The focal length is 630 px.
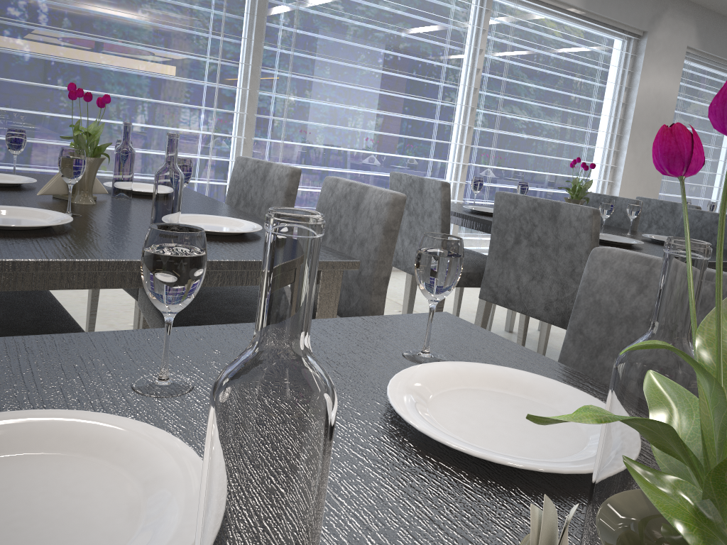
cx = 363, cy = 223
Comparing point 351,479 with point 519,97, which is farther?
point 519,97

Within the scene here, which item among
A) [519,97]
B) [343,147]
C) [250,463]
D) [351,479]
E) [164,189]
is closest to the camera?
[250,463]

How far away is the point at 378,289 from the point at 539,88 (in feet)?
13.6

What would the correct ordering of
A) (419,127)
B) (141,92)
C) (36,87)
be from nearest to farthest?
(36,87) → (141,92) → (419,127)

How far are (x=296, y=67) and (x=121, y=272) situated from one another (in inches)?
120

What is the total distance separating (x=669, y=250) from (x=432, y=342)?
0.45m

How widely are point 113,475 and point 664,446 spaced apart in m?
0.33

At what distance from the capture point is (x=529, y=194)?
5.24 m

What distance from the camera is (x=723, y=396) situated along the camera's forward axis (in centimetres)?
19

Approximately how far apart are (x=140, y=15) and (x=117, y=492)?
3.28 m

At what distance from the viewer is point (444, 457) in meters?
0.48

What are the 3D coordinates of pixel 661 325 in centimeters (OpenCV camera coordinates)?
(16, 6, 34)

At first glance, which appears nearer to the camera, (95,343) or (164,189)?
(95,343)

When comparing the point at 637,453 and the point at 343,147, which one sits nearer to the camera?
the point at 637,453

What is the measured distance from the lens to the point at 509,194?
80.1 inches

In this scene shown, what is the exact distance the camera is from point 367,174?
4.18 meters

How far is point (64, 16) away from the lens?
316 centimetres

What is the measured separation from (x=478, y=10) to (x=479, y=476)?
4.51 m

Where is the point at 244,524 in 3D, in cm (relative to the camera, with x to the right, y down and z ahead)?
(-4, 11, 24)

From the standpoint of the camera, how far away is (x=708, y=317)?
0.22 m

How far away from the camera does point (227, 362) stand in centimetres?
61

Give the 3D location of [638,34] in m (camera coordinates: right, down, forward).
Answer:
(2.39, -1.64, 5.46)

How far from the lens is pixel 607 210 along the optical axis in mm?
2259
